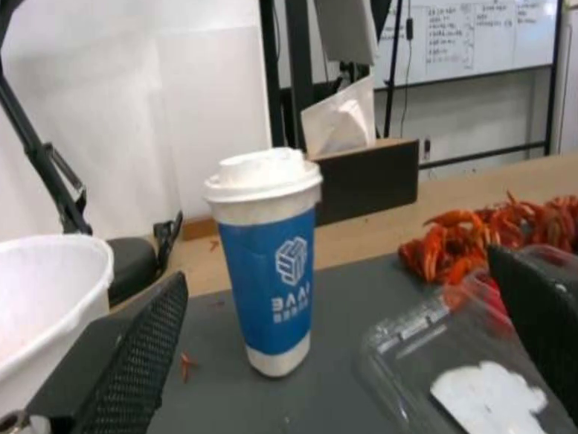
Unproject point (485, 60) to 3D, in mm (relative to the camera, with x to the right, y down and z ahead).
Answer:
(1357, -808, 2460)

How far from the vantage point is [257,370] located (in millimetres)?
286

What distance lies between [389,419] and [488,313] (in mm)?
112

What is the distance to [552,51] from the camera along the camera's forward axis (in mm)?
2560

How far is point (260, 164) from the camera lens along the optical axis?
0.26m

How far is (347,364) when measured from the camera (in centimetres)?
27.5

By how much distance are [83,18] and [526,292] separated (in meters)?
0.65

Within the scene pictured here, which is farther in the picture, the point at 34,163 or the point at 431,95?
the point at 431,95

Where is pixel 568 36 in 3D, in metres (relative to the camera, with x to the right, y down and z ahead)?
(1.991, -0.961, 2.506)

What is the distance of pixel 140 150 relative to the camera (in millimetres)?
612

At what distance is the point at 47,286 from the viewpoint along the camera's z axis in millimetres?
325

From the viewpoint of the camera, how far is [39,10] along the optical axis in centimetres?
55.4

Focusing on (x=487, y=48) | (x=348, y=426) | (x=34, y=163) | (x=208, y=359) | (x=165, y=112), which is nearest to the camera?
(x=348, y=426)

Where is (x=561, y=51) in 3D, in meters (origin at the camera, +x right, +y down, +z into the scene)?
(1.984, -0.902, 2.564)

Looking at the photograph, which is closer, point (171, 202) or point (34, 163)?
point (34, 163)

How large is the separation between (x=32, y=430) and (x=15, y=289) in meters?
0.33

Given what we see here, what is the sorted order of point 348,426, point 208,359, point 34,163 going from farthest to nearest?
point 34,163
point 208,359
point 348,426

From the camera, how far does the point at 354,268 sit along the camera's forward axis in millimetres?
411

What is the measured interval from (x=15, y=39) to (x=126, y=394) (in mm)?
642

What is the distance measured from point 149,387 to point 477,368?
0.23 meters

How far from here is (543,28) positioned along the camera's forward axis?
249.2cm

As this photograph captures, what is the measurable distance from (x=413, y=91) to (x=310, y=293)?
2.58 metres

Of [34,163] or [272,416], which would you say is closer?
[272,416]
